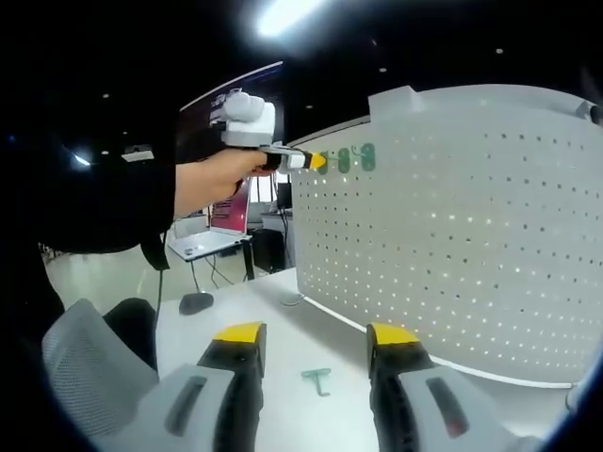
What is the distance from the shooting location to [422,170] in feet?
0.738

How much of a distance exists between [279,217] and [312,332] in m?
2.476

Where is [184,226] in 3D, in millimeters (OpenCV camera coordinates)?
(-2660, -93, 3496)

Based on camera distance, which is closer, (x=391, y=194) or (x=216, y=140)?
(x=391, y=194)

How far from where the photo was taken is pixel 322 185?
37.5cm

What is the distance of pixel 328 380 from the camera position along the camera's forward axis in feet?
0.759

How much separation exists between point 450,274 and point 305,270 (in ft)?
1.052

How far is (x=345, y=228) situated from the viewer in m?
0.349

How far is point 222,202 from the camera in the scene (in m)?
0.824

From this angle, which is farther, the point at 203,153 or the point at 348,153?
the point at 203,153

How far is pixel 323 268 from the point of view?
1.349 ft

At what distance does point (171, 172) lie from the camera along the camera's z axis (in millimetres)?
180

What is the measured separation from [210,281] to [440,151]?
9.069 feet

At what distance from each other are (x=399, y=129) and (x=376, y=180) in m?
0.086

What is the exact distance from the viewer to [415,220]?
0.247 m

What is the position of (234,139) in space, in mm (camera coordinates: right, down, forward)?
(-101, -117, 222)

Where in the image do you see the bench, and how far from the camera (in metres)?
[283,319], 0.399 metres

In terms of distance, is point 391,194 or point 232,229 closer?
point 391,194

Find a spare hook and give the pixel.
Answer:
(317,377)
